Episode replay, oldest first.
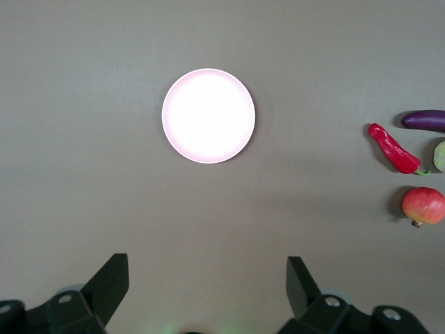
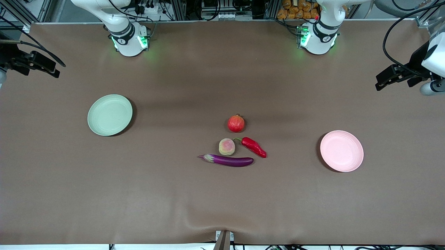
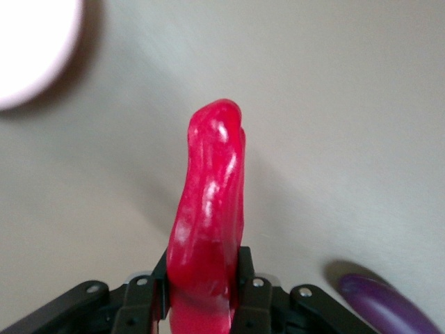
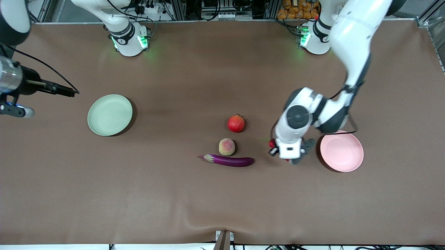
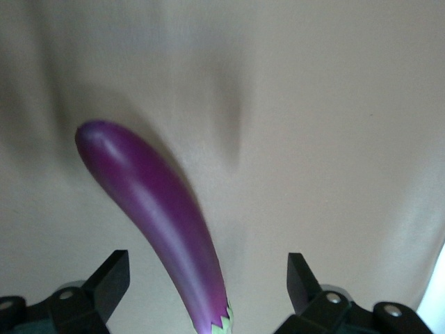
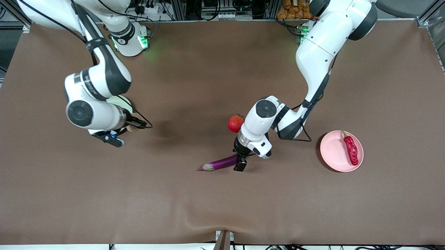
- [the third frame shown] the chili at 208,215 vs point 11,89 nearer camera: the chili at 208,215
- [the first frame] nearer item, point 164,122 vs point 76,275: point 164,122
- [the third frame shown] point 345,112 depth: 24.2 centimeters
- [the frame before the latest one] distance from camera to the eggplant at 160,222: 16.3 centimeters
